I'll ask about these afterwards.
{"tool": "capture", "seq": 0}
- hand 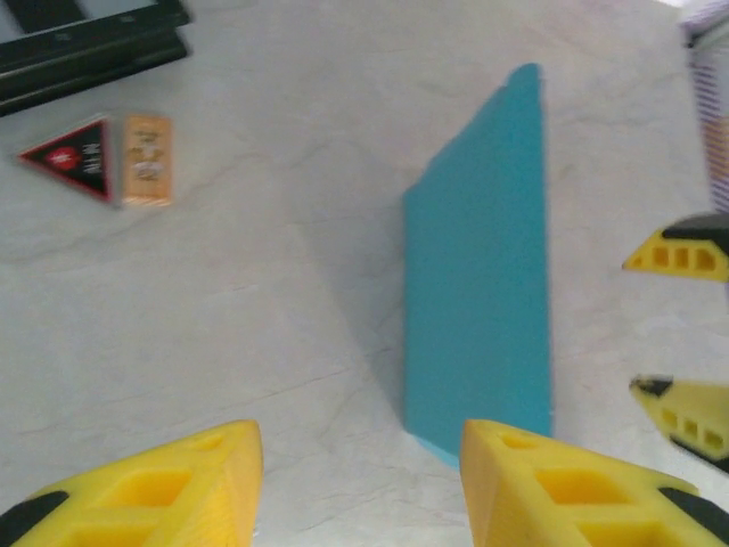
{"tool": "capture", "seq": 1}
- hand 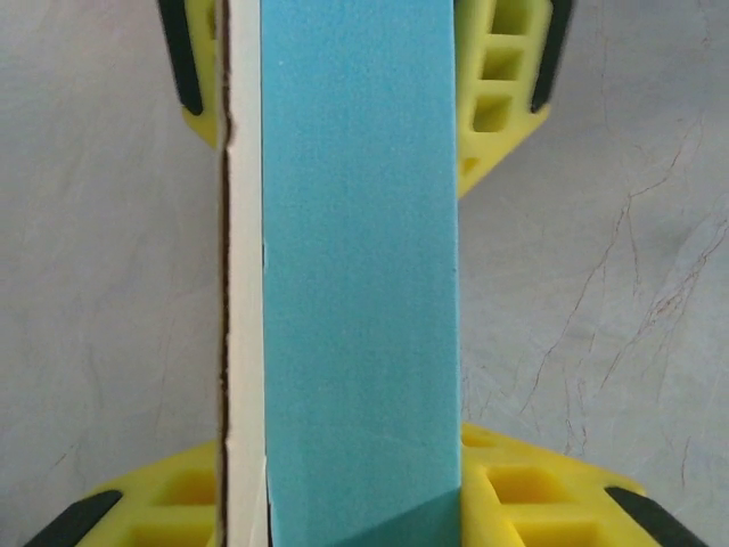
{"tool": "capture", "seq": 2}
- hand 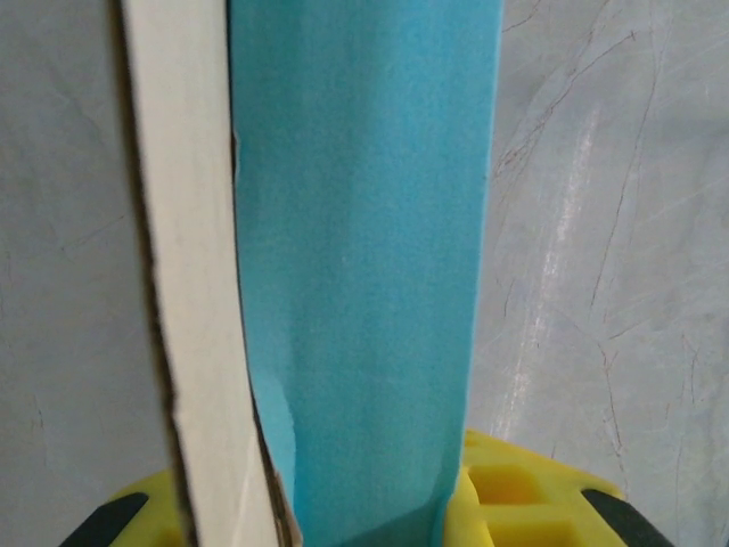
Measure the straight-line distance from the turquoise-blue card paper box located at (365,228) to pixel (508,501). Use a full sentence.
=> Pixel (508,501) lies at a distance from the turquoise-blue card paper box located at (365,228) of about 49 mm.
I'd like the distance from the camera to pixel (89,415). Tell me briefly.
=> The z-distance from the camera to pixel (89,415) is 203 mm.
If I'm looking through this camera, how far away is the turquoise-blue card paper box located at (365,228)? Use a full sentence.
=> The depth at the turquoise-blue card paper box located at (365,228) is 48 mm.
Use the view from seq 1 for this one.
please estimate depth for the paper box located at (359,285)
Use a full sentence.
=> The distance from the camera to the paper box located at (359,285) comes out to 63 mm.
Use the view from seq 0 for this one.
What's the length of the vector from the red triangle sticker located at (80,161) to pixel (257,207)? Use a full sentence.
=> The red triangle sticker located at (80,161) and pixel (257,207) are 120 mm apart.
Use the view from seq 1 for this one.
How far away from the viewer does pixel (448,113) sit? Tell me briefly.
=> The depth of pixel (448,113) is 66 mm.
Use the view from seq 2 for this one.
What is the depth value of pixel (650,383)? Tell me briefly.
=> Pixel (650,383) appears at a camera distance of 205 mm.
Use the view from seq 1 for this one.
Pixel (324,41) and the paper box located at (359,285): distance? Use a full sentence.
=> Between pixel (324,41) and the paper box located at (359,285), the distance is 36 mm.
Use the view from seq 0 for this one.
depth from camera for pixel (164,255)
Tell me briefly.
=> Pixel (164,255) appears at a camera distance of 310 mm.
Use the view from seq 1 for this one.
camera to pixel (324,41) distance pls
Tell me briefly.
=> The photo places pixel (324,41) at a depth of 65 mm.
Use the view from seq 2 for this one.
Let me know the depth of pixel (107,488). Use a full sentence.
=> Relative to the camera, pixel (107,488) sits at a depth of 210 mm.
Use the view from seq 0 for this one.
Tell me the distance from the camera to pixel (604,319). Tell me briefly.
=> Looking through the camera, pixel (604,319) is about 464 mm away.
